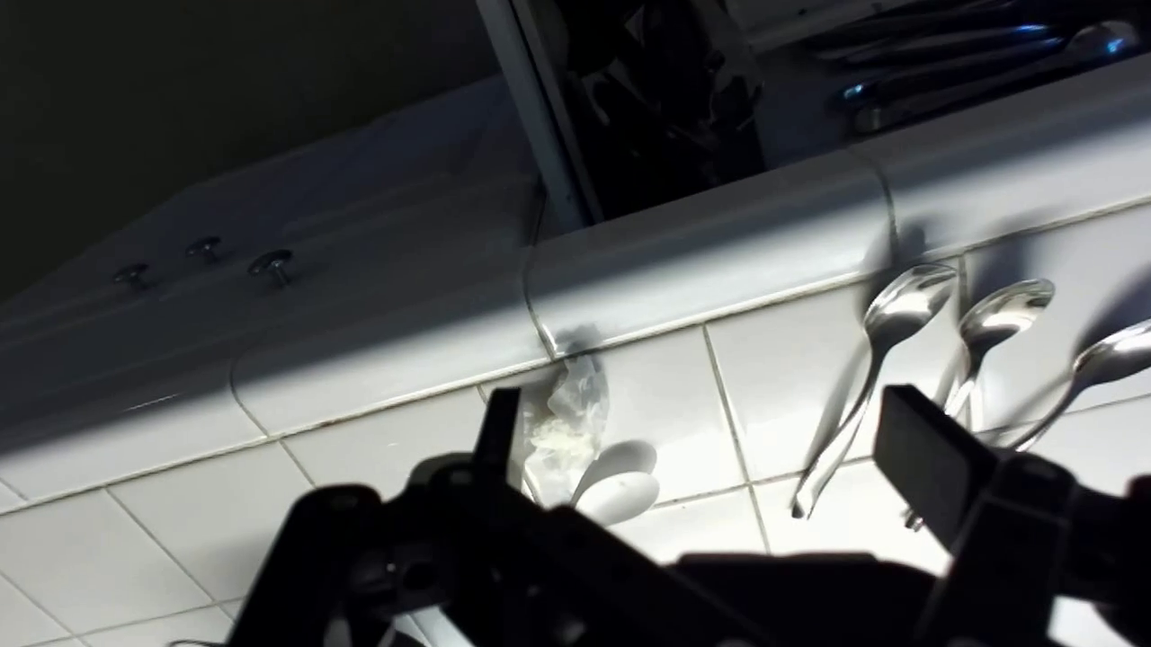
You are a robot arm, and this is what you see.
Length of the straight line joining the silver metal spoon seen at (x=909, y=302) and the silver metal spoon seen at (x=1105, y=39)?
0.222 m
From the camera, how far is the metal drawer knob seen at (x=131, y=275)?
0.592 m
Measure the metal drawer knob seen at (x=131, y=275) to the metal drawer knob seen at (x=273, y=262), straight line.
0.248 m
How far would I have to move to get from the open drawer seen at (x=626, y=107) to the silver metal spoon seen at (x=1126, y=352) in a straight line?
0.273 m
